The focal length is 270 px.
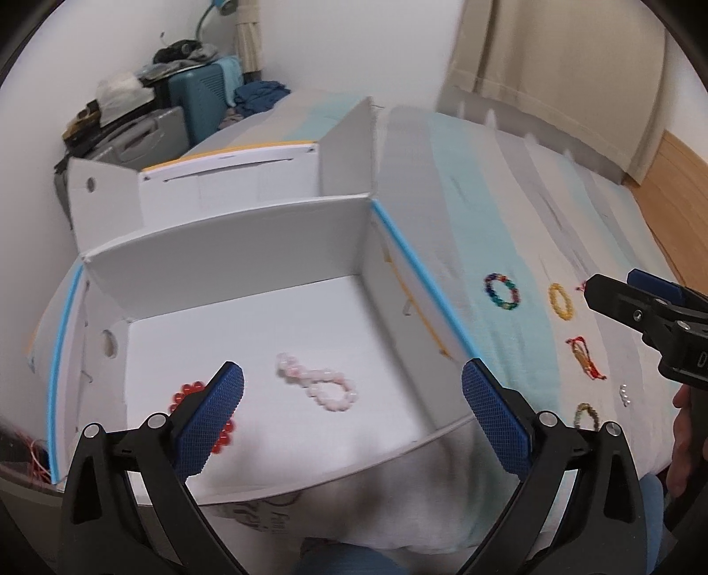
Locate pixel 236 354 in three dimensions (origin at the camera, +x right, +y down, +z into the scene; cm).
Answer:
(-12.6, 7.0, 27.2)

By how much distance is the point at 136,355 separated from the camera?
9.74 inches

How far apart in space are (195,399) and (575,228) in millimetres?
888

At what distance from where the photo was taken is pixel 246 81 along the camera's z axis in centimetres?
86.4

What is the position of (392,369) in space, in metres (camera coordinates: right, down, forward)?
(0.044, 0.085, 0.281)

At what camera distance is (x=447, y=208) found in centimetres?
51.4

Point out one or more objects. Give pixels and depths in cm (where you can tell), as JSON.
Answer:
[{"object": "red bead bracelet", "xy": [222, 440]}, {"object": "white box", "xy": [248, 230], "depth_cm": 25.6}, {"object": "pink bead bracelet", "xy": [321, 383]}]

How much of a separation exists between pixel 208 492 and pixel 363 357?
0.219 metres

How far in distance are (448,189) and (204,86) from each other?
0.889m

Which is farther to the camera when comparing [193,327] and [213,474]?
[193,327]

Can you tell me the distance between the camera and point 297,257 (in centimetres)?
30.5

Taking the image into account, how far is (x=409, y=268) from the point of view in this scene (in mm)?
230

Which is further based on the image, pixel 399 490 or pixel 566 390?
pixel 566 390

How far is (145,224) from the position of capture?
37.6 cm

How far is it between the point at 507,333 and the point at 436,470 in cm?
20.5

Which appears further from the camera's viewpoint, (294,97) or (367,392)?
(294,97)

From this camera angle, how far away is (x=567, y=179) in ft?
2.573

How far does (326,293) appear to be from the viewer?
1.111 feet
